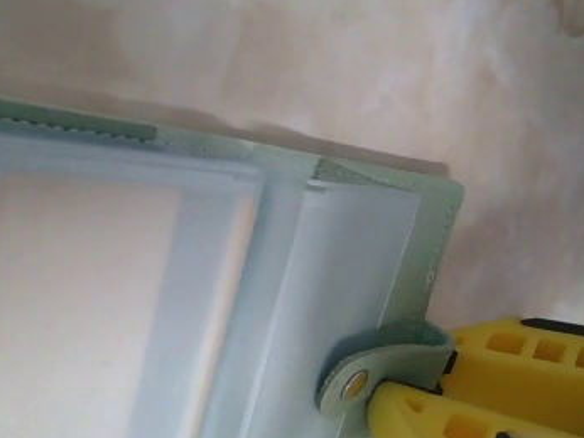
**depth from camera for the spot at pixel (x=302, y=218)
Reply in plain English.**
The distance between the lens and the spot at pixel (x=302, y=218) is 5.7 inches.

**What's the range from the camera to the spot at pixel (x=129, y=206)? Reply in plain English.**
The spot at pixel (x=129, y=206) lies at roughly 4.5 inches from the camera.

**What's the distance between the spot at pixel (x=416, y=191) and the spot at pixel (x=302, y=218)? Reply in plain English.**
The straight-line distance between the spot at pixel (x=416, y=191) and the spot at pixel (x=302, y=218) is 1.8 inches.

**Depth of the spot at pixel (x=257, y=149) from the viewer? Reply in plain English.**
The distance from the camera to the spot at pixel (x=257, y=149) is 5.7 inches.

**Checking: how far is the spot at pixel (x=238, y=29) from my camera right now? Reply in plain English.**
From the viewpoint of this photo, the spot at pixel (x=238, y=29) is 5.2 inches away.

